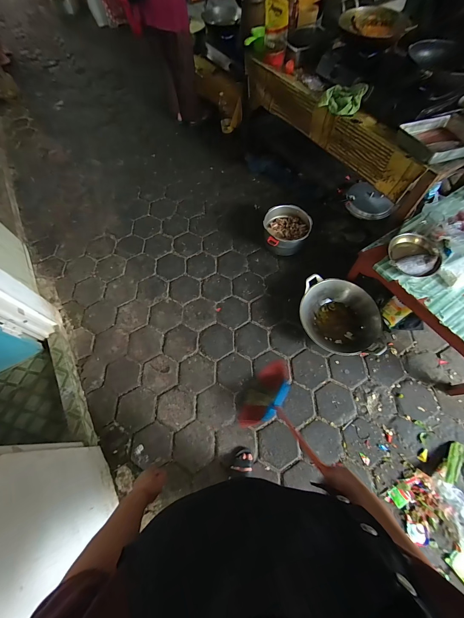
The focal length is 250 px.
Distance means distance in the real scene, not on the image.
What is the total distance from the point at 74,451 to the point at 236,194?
73.31 inches

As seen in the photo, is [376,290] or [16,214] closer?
[376,290]

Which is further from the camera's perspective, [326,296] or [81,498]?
[326,296]

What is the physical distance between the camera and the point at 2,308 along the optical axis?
113.2 centimetres

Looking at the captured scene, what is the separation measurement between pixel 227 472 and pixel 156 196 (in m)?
1.880

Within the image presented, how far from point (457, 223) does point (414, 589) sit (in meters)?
1.477

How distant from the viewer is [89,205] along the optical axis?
1.905 m

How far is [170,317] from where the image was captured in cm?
150.6

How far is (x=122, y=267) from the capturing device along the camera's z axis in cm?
166.5

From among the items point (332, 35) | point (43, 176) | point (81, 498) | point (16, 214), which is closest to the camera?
point (81, 498)

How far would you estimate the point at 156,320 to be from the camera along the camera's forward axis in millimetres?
1500

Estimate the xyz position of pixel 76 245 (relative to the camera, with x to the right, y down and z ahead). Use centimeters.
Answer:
(-106.9, -43.5, 174.1)

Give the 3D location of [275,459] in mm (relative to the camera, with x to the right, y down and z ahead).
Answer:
(205, 706, 1186)

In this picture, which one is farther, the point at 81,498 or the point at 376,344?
the point at 376,344

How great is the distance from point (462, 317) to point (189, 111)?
240.1 cm

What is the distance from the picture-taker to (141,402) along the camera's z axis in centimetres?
131.1

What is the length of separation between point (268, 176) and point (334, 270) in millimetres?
945

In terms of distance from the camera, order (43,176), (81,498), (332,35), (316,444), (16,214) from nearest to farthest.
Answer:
(81,498), (316,444), (332,35), (16,214), (43,176)

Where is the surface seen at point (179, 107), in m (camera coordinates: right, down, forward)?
(-0.442, -1.699, 2.126)

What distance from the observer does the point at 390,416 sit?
1.235 metres

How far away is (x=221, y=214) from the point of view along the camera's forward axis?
1.785 metres

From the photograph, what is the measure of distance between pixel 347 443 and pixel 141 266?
154.0 cm

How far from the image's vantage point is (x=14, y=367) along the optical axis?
138.6 centimetres
